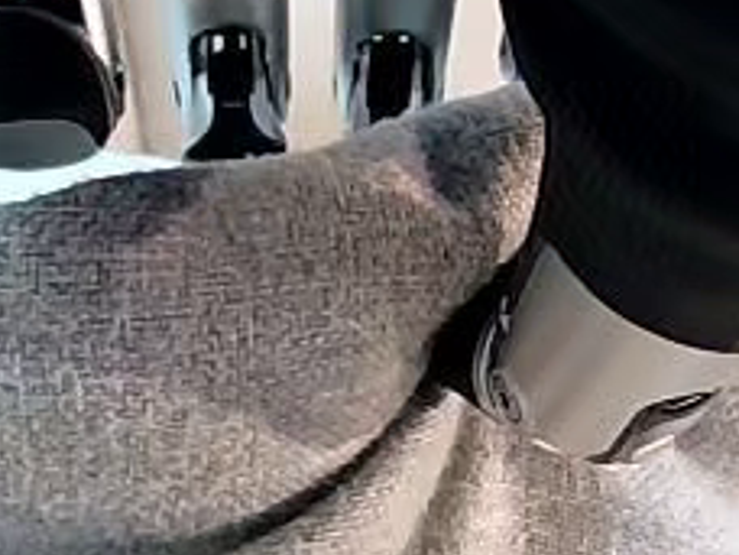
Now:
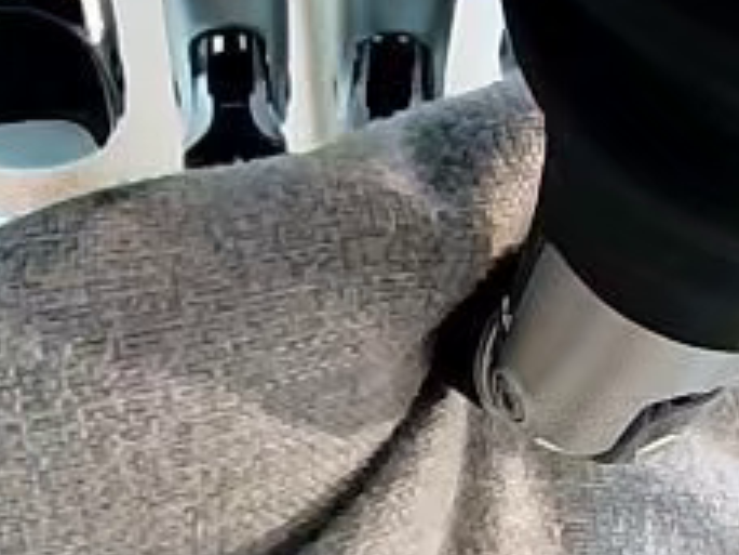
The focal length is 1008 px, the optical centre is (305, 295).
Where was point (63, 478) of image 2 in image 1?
moved
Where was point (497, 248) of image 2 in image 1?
moved
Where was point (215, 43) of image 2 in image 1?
on the gripper
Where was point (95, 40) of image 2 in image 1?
on the gripper
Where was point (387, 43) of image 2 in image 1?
on the gripper
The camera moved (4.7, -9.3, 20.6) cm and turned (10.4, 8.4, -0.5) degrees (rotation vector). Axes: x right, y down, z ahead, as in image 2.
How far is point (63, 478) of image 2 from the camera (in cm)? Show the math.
In image 1: it moved, so can't triangulate
Estimated depth ≈ 8.2 cm
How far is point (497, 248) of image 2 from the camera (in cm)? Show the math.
In image 1: it moved, so can't triangulate
Estimated depth ≈ 9.3 cm
